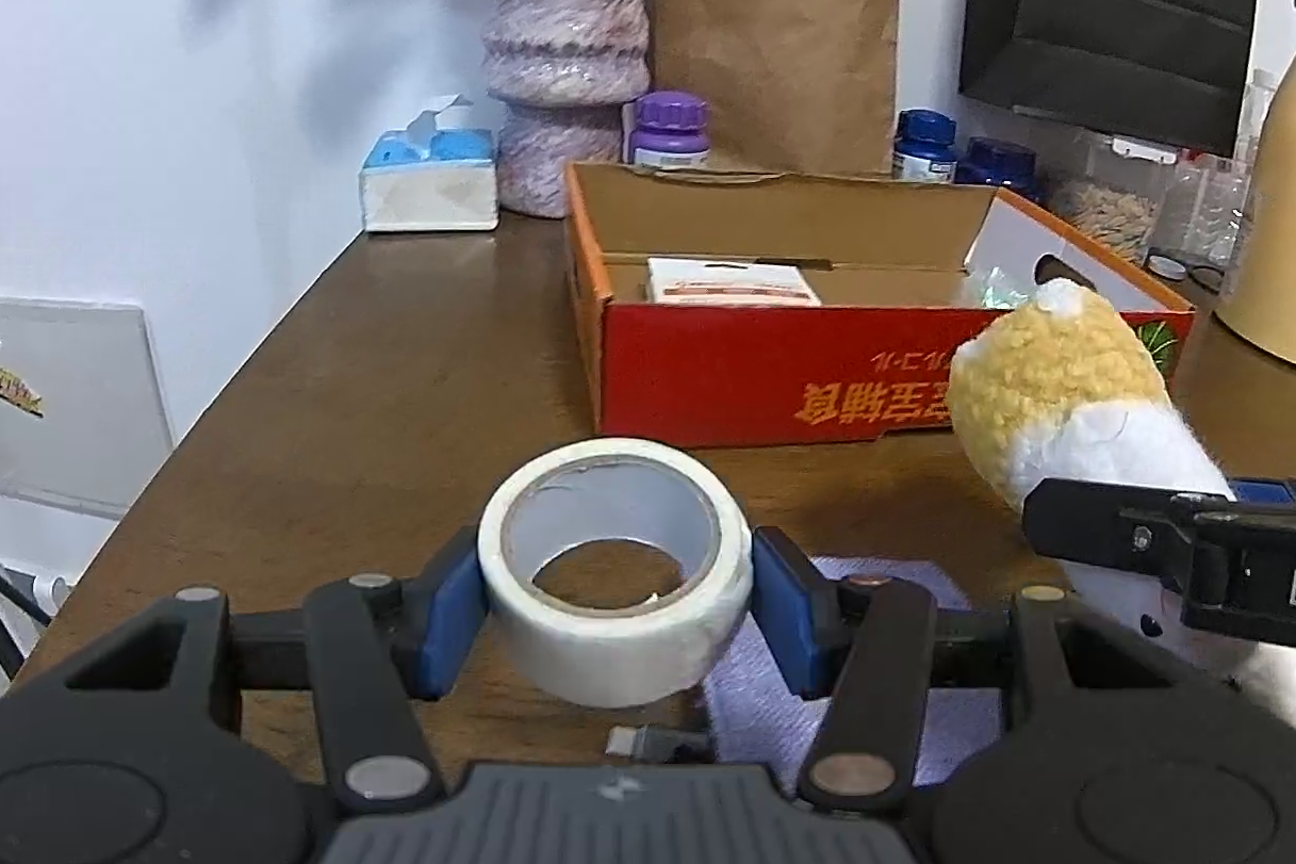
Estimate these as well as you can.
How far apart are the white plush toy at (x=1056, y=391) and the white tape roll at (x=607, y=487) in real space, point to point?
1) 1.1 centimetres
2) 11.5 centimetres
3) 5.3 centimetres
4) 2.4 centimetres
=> 2
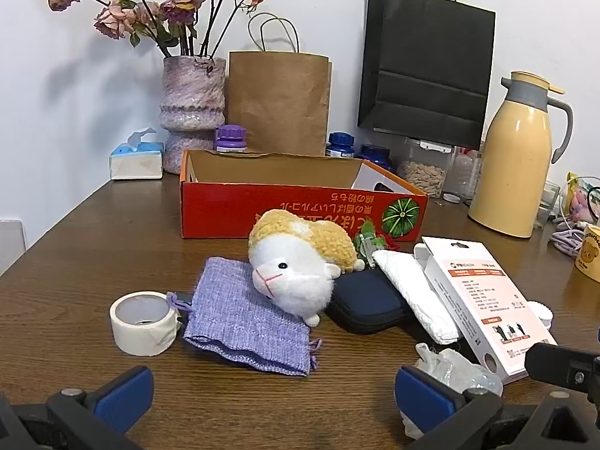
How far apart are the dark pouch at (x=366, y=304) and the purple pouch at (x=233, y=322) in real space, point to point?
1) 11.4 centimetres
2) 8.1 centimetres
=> 1
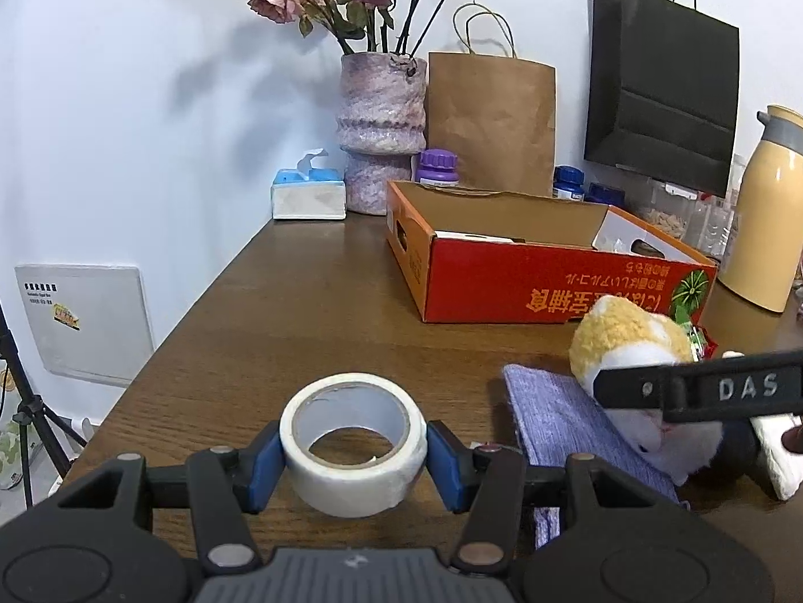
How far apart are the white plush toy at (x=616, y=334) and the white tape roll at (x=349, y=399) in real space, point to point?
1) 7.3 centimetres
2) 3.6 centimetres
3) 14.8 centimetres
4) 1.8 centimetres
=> 3
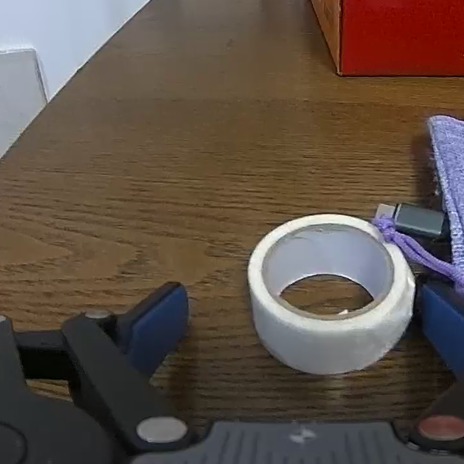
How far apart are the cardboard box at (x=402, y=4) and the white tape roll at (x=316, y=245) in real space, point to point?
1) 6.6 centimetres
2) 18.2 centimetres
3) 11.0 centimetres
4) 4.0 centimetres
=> 2
